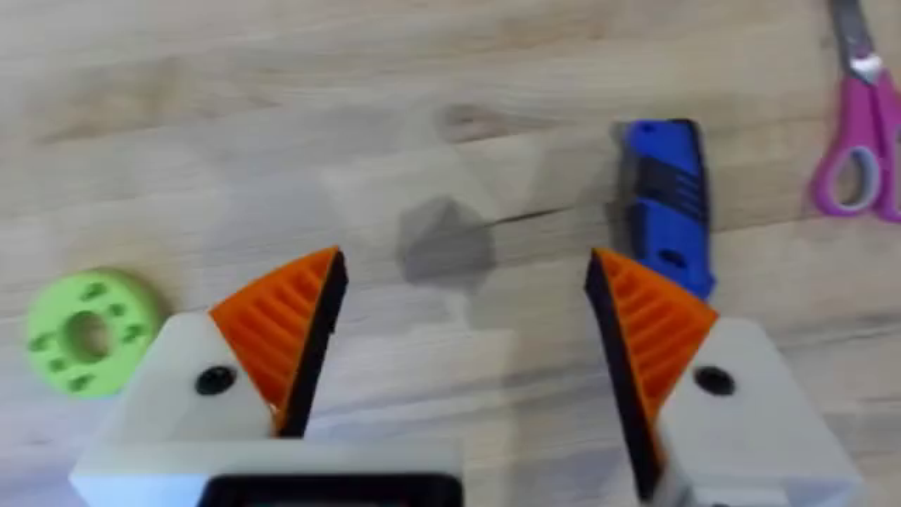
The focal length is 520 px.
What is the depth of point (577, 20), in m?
0.36
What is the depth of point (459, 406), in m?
0.38
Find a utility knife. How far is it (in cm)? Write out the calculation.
Pixel: (663, 197)
Opposite edges: (628, 212), (708, 207)
Apparent size = sqrt((708 - 628)^2 + (212 - 207)^2) = 80 px
Real size: about 5.0 cm
Depth = focal length * real size / apparent size = 520 * 5.0 / 80 = 32.5 cm
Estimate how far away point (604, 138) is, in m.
0.37
